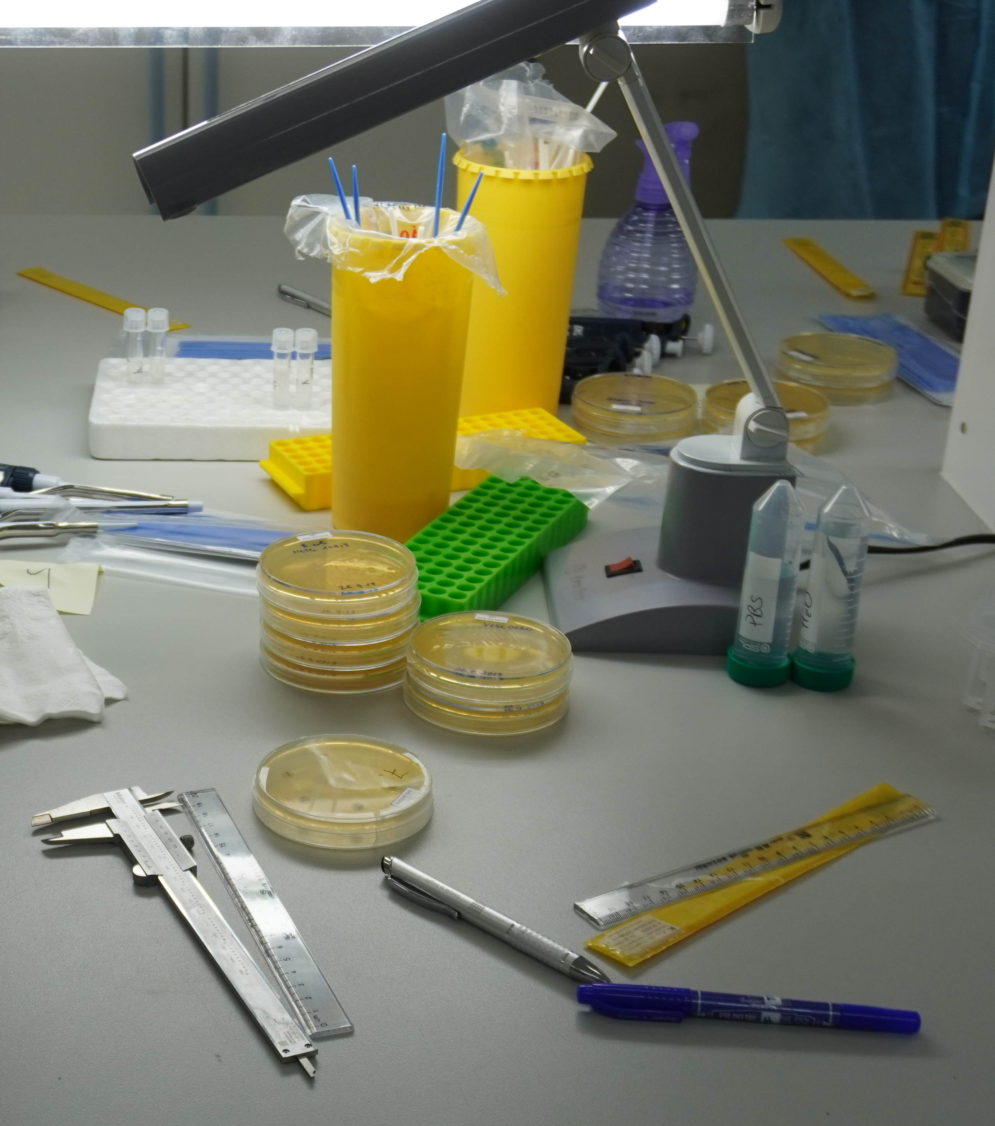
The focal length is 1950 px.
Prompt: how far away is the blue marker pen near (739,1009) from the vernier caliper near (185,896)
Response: 25.6 centimetres

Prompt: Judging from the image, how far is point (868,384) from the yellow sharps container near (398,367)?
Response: 50.9 centimetres

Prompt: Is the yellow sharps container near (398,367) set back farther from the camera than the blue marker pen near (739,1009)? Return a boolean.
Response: true

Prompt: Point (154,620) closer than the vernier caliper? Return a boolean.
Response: false

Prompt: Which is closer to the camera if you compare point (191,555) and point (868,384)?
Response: point (191,555)

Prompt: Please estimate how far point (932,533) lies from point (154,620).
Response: 51.4 centimetres

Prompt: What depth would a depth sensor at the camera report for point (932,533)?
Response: 128.7 centimetres

